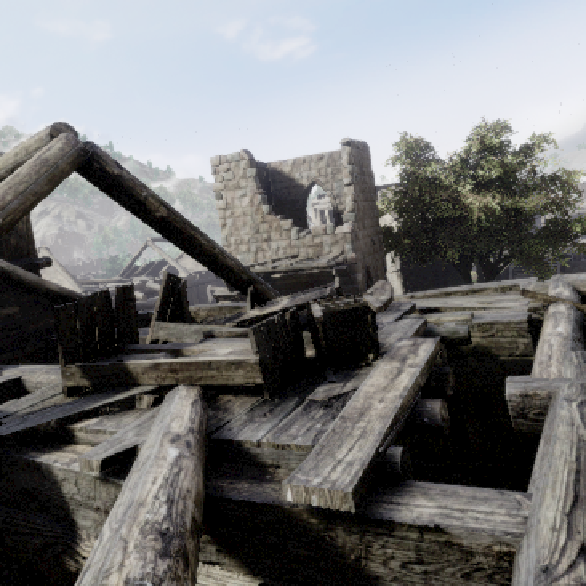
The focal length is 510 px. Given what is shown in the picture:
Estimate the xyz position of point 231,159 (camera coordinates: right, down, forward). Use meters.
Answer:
(-2.78, -6.04, 22.22)

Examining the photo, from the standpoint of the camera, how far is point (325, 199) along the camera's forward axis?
1582 inches

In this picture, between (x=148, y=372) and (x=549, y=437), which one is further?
(x=148, y=372)

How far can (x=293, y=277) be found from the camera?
20345mm

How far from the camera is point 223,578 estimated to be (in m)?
3.19

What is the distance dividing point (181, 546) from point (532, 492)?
5.66 ft

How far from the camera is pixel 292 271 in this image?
20.2 metres

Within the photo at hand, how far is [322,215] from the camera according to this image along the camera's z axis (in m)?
43.6

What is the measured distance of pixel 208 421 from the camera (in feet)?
12.7

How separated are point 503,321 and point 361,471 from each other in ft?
12.9

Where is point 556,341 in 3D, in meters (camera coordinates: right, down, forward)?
(2.31, 0.38, 4.94)

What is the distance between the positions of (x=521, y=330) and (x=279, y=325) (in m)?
3.06

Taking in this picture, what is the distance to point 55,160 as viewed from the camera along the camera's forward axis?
551cm

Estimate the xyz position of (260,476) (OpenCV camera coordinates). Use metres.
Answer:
(-0.22, 1.09, 3.34)

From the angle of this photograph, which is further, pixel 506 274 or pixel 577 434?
pixel 506 274

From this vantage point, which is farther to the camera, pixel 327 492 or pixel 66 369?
pixel 66 369

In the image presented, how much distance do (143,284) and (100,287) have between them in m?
4.68

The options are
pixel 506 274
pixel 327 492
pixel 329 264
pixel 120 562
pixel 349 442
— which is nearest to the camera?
pixel 120 562

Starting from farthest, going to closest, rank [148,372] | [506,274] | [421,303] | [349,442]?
[506,274] → [421,303] → [148,372] → [349,442]

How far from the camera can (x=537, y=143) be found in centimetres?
2640

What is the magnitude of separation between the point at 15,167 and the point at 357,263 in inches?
653

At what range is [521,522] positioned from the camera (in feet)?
8.46

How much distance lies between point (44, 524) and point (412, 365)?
119 inches
